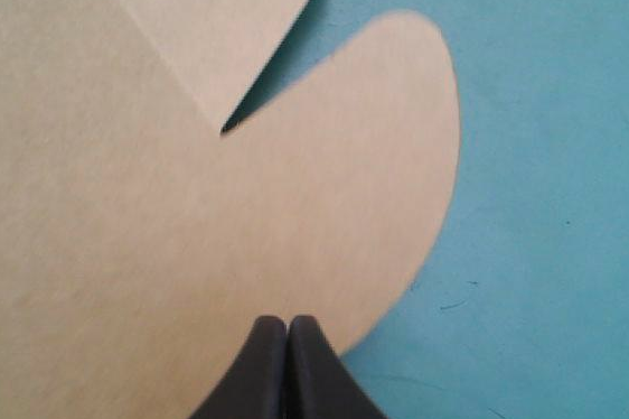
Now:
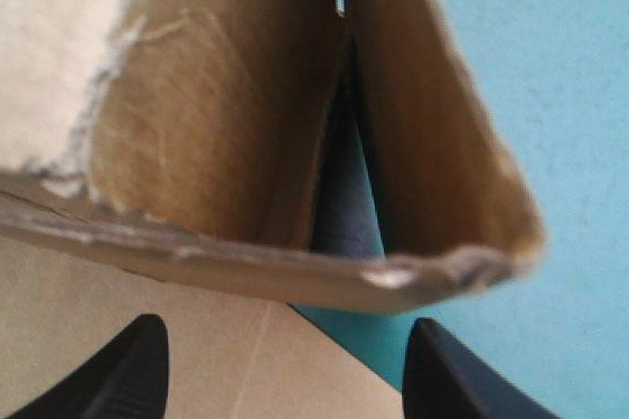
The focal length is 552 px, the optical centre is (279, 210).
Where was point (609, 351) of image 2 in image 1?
[512, 59]
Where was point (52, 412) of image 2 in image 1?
on the gripper
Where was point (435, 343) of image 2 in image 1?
on the gripper
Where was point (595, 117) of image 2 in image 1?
out of view
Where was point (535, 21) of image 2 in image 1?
out of view
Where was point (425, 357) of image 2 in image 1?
on the gripper
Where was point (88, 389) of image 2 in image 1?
on the gripper
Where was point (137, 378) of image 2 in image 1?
on the gripper
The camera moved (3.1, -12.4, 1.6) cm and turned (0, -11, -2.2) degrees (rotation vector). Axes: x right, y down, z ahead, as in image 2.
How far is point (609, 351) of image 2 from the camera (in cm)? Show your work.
In image 1: (512, 59)
Lens distortion: small
Corrected for the turn = (512, 59) rotated by (0, 11, 2.2) degrees = (656, 54)
Shift in y = 54 - 351 = -297 px
Pixels from centre = 54 - 210 = -156 px
Depth = (focal length × move down - pixels from centre × move ahead) / shift = (552 × (-12.4) - (-156) × 1.6) / (-297) = (-6844.8 - (-249.6)) / (-297) = -6595.2 / (-297) = 22.2 cm
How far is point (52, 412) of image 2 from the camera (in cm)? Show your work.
In image 1: it moves with the camera, so can't triangulate
Estimated depth ≈ 8.0 cm
